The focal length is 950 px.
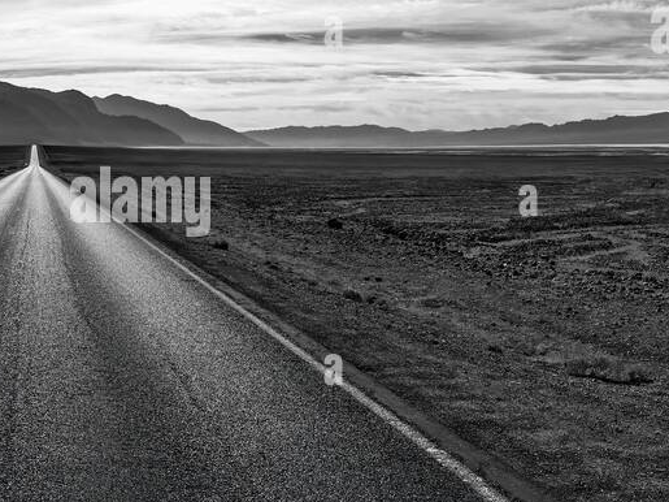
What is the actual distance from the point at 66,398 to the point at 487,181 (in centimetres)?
5766

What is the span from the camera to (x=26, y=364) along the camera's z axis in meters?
9.40

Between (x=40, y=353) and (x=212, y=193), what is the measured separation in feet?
140

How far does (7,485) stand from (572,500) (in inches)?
142

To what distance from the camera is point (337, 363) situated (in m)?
10.3

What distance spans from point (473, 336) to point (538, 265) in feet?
33.0

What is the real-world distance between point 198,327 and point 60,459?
5.48 m

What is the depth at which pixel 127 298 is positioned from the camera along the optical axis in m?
13.8

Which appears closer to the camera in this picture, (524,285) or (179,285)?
(179,285)

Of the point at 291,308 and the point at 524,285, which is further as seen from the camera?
the point at 524,285

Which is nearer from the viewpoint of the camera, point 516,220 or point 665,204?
point 516,220

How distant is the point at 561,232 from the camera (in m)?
31.1

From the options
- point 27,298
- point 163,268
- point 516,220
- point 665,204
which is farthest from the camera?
point 665,204

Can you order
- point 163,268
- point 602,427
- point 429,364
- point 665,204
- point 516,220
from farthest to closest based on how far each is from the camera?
point 665,204 → point 516,220 → point 163,268 → point 429,364 → point 602,427

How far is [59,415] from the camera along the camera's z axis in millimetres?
7567

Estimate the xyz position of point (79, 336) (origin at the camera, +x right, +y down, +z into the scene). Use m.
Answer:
(-3.00, 1.01, 10.94)

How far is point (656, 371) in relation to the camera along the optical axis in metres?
11.7

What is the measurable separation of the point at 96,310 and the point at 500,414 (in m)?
6.16

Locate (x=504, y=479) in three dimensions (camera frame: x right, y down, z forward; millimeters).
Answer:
(1107, 1534, 6732)

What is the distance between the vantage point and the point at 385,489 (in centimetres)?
626

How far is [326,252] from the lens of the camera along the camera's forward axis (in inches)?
975

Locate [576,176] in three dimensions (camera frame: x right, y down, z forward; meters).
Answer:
(16.49, -5.23, 71.77)

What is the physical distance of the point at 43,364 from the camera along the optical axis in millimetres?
9424
